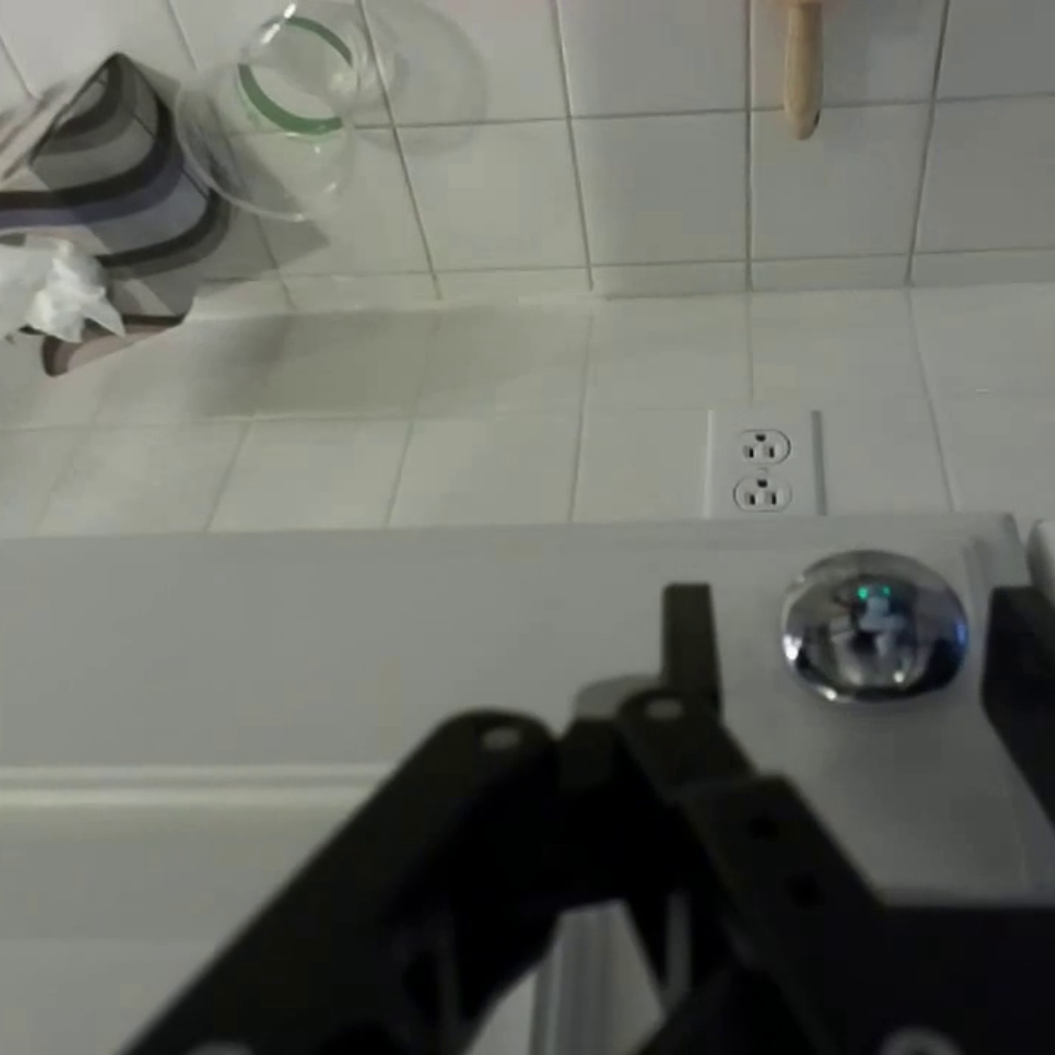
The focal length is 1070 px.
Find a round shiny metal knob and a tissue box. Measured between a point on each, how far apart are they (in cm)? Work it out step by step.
Round shiny metal knob: pixel (876, 635), depth ≈ 18.3 cm
Tissue box: pixel (69, 173), depth ≈ 59.2 cm
Gap across the image ≈ 42.1 cm
Depth gap = 59.2 - 18.3 = 40.9 cm
Distance = sqrt(gap across the image^2 + depth gap^2) = sqrt(42.1^2 + 40.9^2) = 58.7 cm
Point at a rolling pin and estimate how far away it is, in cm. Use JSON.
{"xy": [799, 85], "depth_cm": 61.4}
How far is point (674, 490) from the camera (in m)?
0.655
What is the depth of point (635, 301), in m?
0.779
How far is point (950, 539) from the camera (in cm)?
20.9
